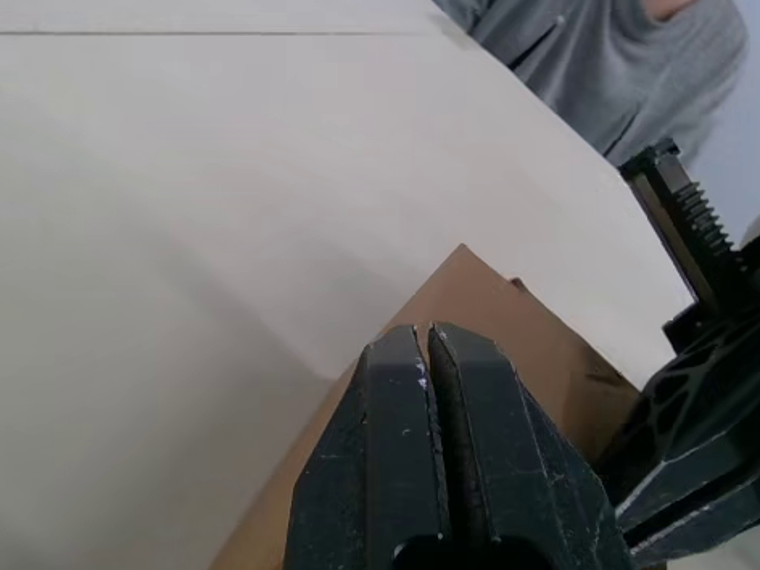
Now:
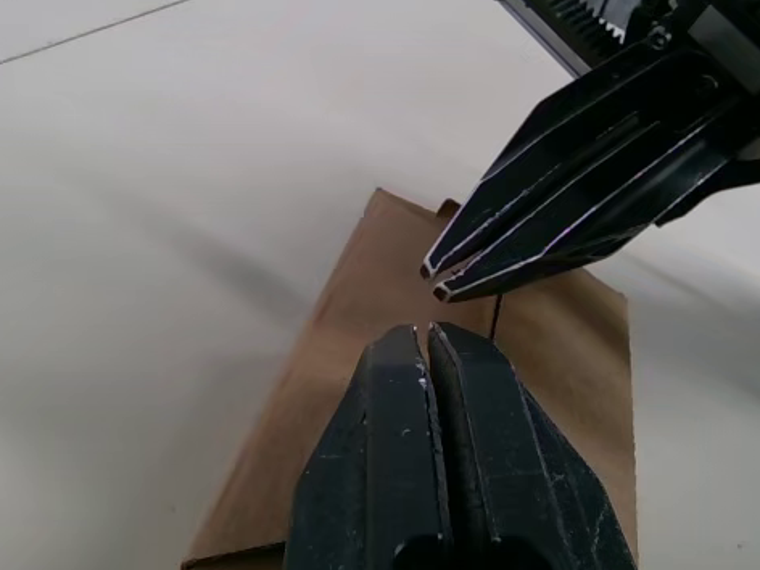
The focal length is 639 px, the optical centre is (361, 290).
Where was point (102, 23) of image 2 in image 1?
[185, 28]
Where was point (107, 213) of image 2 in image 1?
[160, 197]
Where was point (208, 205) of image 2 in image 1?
[253, 218]
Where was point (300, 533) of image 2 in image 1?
on the gripper
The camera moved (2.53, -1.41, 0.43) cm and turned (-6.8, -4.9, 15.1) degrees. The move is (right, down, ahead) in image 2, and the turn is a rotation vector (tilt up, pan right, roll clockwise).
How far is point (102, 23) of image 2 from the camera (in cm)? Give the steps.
Match in image 1: (185, 28)
Lens distortion: small
With the camera's turn undone = (185, 28) rotated by (6.8, 4.9, -15.1) degrees = (161, -6)
Disparity in x = 161 - 102 = 59 px
Pixels from centre = 161 - 361 = -200 px
Depth = (focal length · move right - pixels from centre · move ahead) / disparity = (639 · 2.53 - (-200) · 0.43) / 59 = (1616.67 - (-86)) / 59 = 1702.67 / 59 = 28.9 cm
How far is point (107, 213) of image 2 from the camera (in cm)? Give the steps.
Match in image 1: (160, 197)
Lens distortion: small
With the camera's turn undone = (160, 197) rotated by (6.8, 4.9, -15.1) degrees = (188, 171)
Disparity in x = 188 - 107 = 81 px
Pixels from centre = 188 - 361 = -173 px
Depth = (focal length · move right - pixels from centre · move ahead) / disparity = (639 · 2.53 - (-173) · 0.43) / 81 = (1616.67 - (-74.39)) / 81 = 1691.06 / 81 = 20.9 cm
